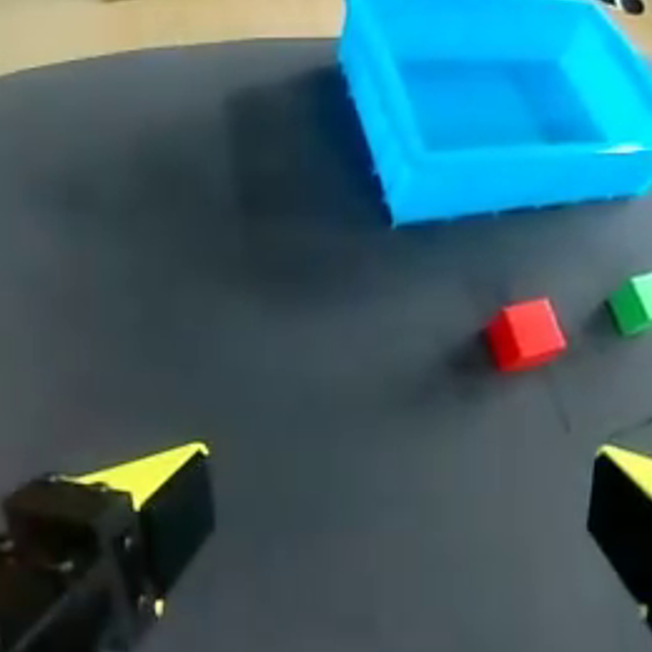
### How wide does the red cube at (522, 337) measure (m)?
about 0.041 m

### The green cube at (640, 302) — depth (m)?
about 0.309 m

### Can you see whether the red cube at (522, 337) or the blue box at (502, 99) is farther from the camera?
the blue box

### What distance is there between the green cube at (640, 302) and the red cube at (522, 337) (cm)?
about 9.3 cm

